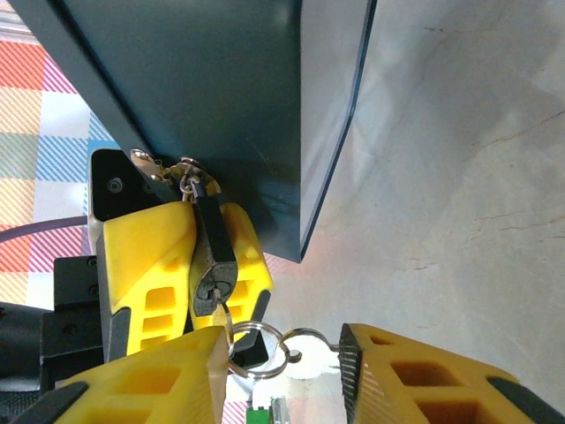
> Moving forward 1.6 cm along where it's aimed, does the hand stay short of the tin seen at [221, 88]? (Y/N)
Y
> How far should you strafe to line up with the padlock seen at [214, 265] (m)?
Left 0.020 m
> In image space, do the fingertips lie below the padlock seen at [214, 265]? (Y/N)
Y
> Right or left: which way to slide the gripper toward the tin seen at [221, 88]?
Left
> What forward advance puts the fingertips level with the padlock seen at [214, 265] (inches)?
0.7 in
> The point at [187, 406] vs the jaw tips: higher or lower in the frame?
Lower
